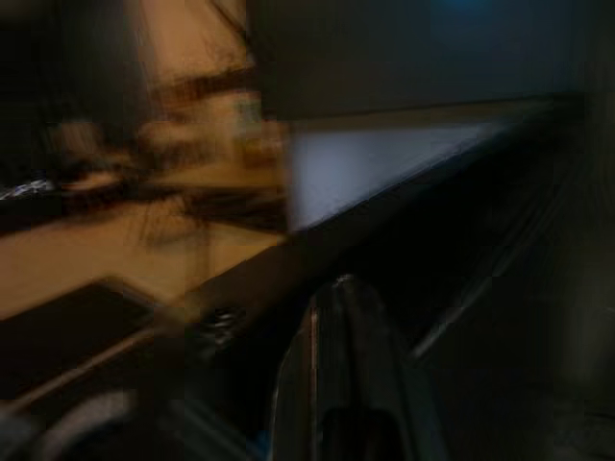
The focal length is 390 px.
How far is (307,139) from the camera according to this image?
0.846 metres

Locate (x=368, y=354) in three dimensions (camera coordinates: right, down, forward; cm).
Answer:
(1.2, 2.5, 7.4)

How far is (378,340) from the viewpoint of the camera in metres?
0.077

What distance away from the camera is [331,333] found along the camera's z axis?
7.9 centimetres

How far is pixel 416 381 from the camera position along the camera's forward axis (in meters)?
0.072

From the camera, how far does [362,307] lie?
0.086 meters

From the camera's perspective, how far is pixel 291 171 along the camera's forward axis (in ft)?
2.891

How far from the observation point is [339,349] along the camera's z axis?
7.5 cm

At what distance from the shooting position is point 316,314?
0.086 metres

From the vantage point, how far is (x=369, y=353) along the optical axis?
0.243ft

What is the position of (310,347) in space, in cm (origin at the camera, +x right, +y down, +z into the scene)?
(0.1, 2.4, 7.7)

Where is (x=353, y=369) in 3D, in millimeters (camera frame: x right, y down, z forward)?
(9, 27, 71)
